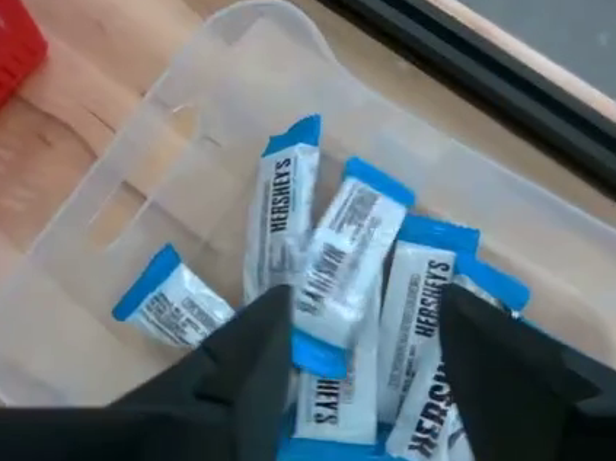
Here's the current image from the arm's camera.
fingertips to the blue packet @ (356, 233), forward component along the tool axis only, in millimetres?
The forward distance from the fingertips along the gripper's pointing direction to the blue packet @ (356, 233) is 76 mm.
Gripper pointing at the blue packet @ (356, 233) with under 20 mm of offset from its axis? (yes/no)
Yes
